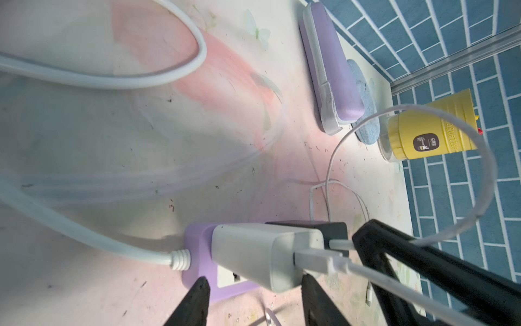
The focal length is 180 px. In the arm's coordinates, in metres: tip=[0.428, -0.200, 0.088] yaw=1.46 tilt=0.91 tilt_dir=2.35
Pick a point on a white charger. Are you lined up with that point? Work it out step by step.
White charger: pixel (265, 253)
Where the gripper would land, going straight down: (254, 277)
Gap right in the image ≈ -0.001 m
Gap up in the image ≈ 0.013 m
Image right, in the arm's axes = (cos(yaw), sin(yaw)) = (cos(1.46), sin(1.46)) = (0.111, 0.994)
Image up, in the arm's axes = (-sin(yaw), cos(yaw)) = (-0.994, 0.111)
Move = gap right · image right + gap up · image up = -0.001 · (0.111, 0.994) + 0.013 · (-0.994, 0.111) = (-0.013, 0.000) m
Target = tip + move = (0.428, -0.200) + (-0.013, 0.000) = (0.415, -0.200) m
Distance to move = √((-0.013)² + 0.000²) = 0.013 m
Lined up (within 0.02 m)? 0.013 < 0.02, so yes
